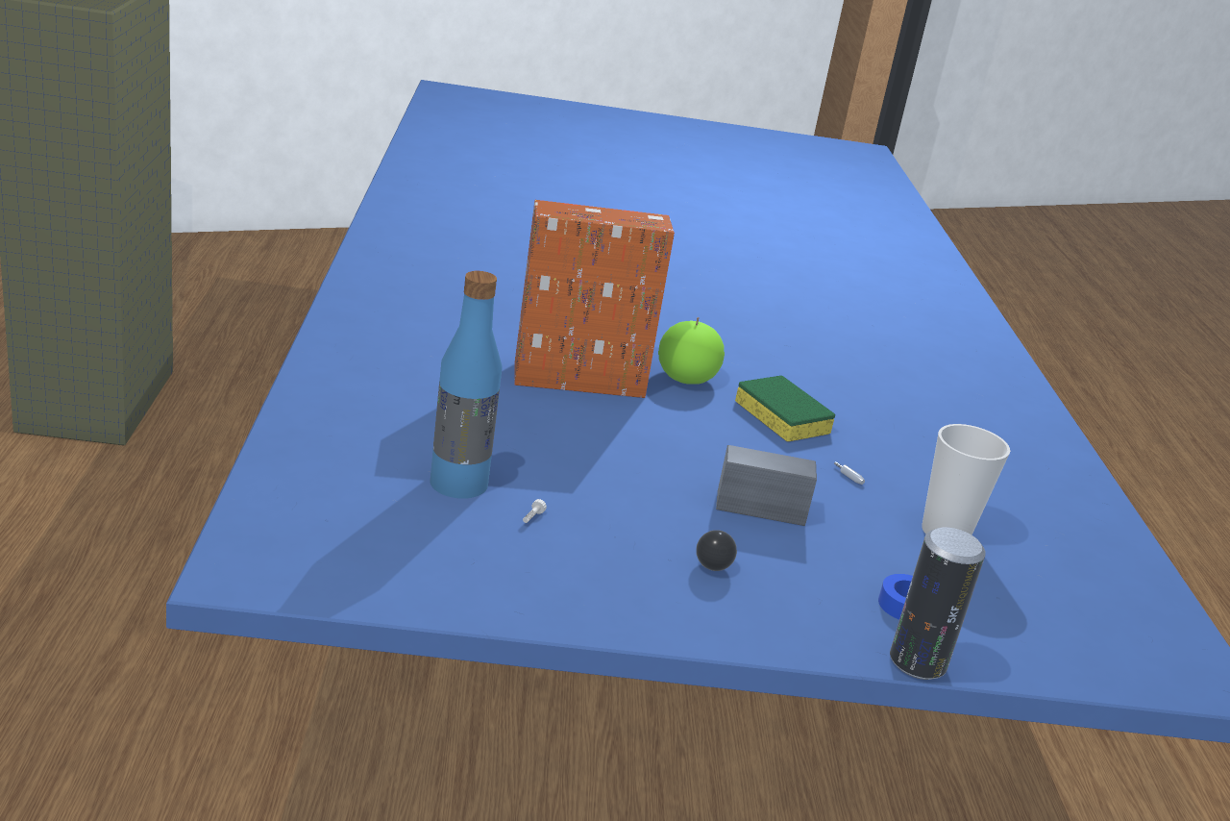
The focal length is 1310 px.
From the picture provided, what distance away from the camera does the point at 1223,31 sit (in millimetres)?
5028

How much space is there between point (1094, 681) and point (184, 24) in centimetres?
286.7

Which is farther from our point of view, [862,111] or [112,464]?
[862,111]

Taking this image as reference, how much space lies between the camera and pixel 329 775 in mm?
1879

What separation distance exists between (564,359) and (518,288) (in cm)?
30.5

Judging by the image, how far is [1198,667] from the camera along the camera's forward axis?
4.128 ft

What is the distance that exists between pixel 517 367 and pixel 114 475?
1.246 metres

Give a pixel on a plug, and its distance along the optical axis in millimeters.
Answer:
(850,473), 1483 millimeters

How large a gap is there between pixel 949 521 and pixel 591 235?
1.657 feet

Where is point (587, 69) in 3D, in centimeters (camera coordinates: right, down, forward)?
(-8.1, -100.8, 387.8)

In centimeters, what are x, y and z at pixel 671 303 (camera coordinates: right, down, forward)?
(8.0, -15.3, 186.9)

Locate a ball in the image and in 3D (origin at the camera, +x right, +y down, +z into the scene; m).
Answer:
(716, 550), at (0.097, 0.134, 1.259)

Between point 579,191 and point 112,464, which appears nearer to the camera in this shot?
point 579,191

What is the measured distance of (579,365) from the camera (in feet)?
5.131

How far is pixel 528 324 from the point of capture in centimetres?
153.4

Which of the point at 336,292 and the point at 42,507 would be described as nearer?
the point at 336,292

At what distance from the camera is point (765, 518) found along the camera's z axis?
138.3 centimetres

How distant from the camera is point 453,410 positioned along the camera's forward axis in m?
1.286

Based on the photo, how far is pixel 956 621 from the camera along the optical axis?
3.764 feet
